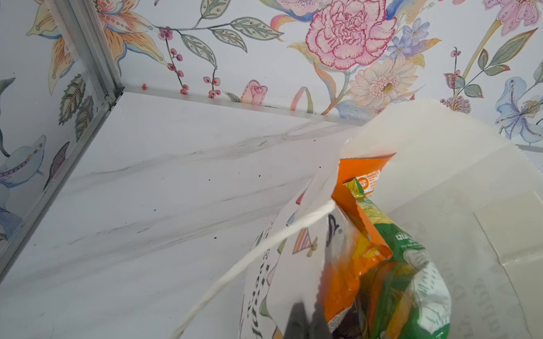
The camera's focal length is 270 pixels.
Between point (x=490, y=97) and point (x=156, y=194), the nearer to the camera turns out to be point (x=156, y=194).
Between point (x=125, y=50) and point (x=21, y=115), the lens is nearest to point (x=21, y=115).
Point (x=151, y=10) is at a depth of 46.9 centimetres.
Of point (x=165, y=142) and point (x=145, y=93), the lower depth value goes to point (x=165, y=142).
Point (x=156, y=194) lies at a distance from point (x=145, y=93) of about 22.9 centimetres.
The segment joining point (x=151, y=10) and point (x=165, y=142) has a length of 20.4 centimetres.
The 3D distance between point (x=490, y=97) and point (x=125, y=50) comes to 74.9 centimetres.
